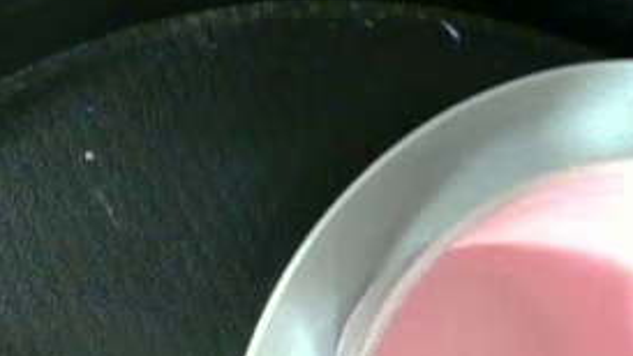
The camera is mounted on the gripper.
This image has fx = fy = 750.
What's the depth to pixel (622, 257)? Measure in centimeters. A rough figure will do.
18 cm
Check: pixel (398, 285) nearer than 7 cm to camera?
no
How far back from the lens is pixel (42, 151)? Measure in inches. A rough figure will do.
7 in
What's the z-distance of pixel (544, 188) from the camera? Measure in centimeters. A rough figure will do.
18 cm
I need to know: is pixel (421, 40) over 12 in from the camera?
no
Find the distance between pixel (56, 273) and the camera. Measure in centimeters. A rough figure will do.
17 cm
